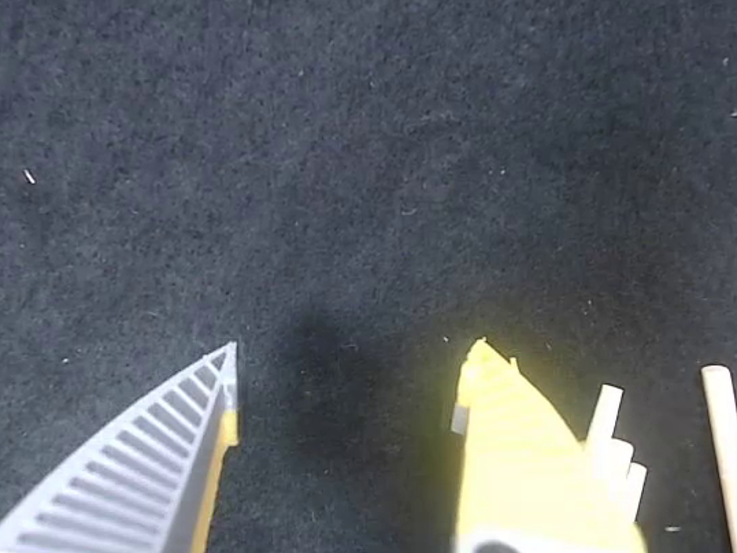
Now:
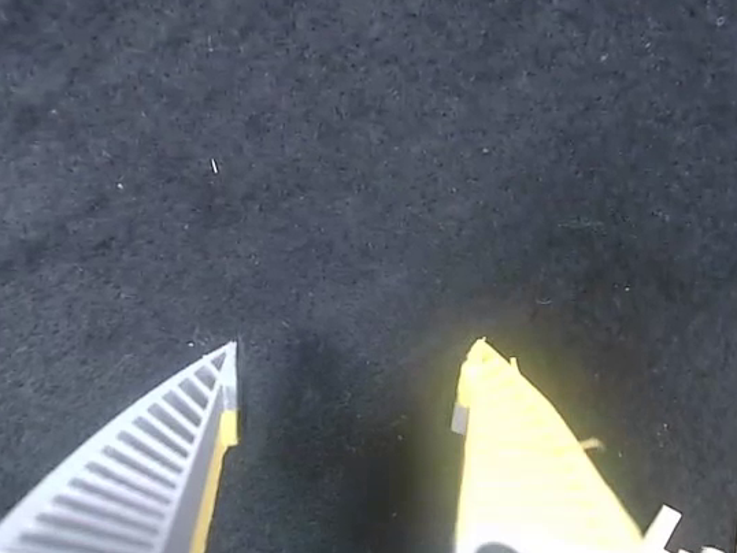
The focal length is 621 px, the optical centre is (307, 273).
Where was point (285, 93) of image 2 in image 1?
[77, 80]
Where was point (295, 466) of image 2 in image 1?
hidden
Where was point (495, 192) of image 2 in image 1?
[328, 114]
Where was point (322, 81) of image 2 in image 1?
[111, 55]
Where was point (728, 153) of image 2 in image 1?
out of view
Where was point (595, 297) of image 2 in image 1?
[470, 191]
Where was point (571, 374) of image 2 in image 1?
[469, 278]
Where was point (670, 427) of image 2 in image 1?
[594, 303]
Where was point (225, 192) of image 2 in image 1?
[49, 198]
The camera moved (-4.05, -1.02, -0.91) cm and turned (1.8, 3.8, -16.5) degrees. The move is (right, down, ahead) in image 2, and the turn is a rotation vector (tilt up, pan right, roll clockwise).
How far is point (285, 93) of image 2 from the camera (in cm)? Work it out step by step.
Match in image 1: (77, 80)
Lens distortion: small
Corrected for the turn = (77, 80) rotated by (-1.8, -3.8, 16.5) degrees = (95, 33)
Shift in x = 95 - 285 = -190 px
Pixels from centre = 95 - 307 = -212 px
Depth = (focal length · move right - pixels from centre · move ahead) / shift = (621 · (-4.05) - (-212) · (-0.91)) / (-190) = (-2515.05 - 192.92) / (-190) = -2707.97 / (-190) = 14.3 cm
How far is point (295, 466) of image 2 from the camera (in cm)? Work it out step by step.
Match in image 1: hidden, so can't triangulate
Estimated depth ≈ 15.1 cm
